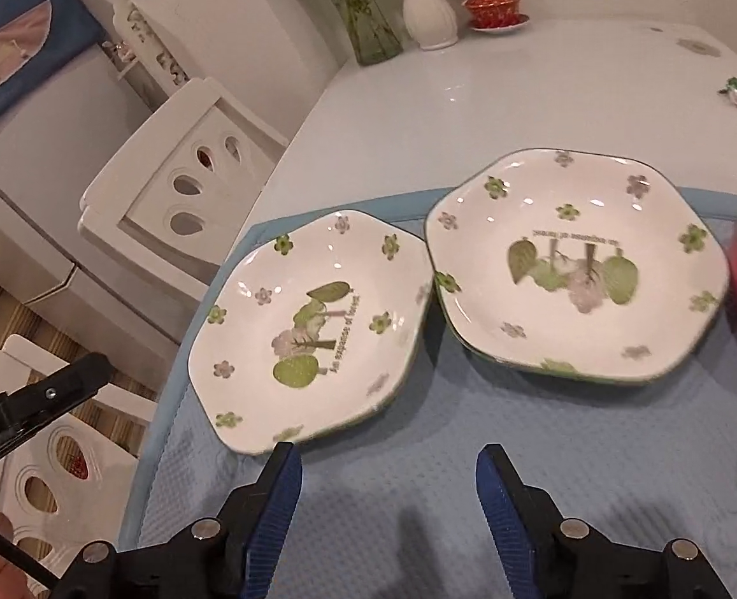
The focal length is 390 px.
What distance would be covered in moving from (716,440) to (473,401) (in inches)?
5.31

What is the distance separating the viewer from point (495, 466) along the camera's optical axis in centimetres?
9.3

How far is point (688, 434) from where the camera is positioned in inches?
5.29

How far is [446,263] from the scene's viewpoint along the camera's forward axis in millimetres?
228

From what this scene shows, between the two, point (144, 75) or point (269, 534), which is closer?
point (269, 534)

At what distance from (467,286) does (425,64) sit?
50.8 centimetres

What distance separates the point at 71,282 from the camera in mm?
686

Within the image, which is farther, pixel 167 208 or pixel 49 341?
pixel 49 341

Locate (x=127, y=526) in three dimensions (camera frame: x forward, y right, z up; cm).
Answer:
(23.3, -20.0, -17.4)

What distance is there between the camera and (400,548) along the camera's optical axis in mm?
163

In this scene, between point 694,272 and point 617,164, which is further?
point 617,164

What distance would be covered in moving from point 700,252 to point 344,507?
0.250 m

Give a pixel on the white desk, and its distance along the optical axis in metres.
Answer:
[508,92], 0.403 metres

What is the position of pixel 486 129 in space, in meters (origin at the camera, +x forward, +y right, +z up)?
(0.365, 0.118, 0.179)

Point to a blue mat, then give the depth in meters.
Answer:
(603, 449), 0.152 meters

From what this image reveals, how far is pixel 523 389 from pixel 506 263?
8.6 cm

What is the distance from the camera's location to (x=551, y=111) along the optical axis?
34.8cm

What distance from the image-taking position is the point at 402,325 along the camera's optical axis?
228 mm

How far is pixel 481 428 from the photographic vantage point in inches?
7.26
